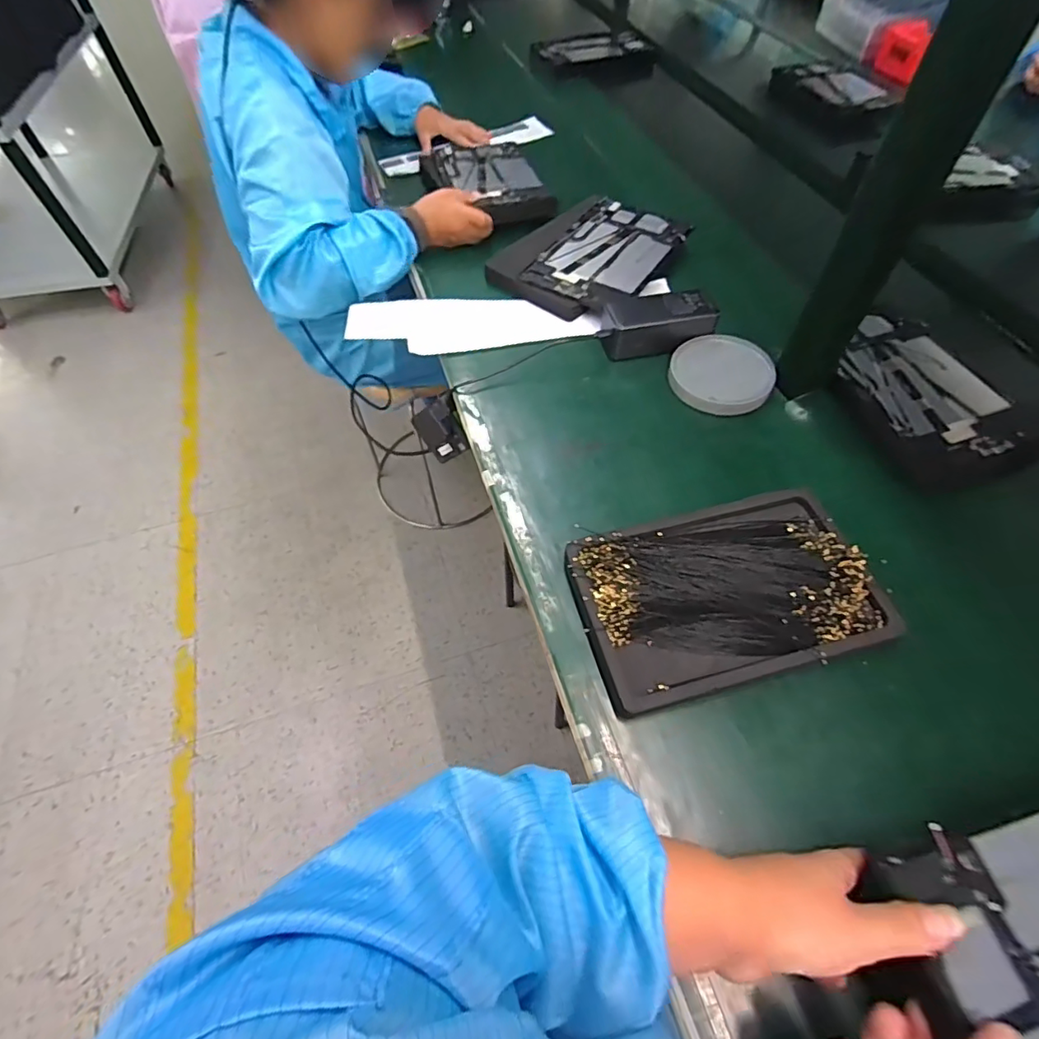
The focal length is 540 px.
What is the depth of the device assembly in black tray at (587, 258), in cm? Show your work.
Endpoints: (485, 273), (690, 228)
Real size ≈ 29.2 cm
Apparent size = sqrt((690 - 485)^2 + (273 - 228)^2) = 210 px
Depth = focal length * real size / apparent size = 540 * 29.2 / 210 = 75.1 cm
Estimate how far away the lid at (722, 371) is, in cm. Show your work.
Endpoints: (667, 375), (776, 375)
Real size ≈ 12.4 cm
Apparent size = 776 - 667 = 109 px
Depth = focal length * real size / apparent size = 540 * 12.4 / 109 = 61.4 cm
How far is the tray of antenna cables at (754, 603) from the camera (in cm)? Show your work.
Endpoints: (586, 635), (862, 552)
Real size ≈ 24.9 cm
Apparent size = sqrt((862 - 586)^2 + (635 - 552)^2) = 288 px
Depth = focal length * real size / apparent size = 540 * 24.9 / 288 = 46.7 cm
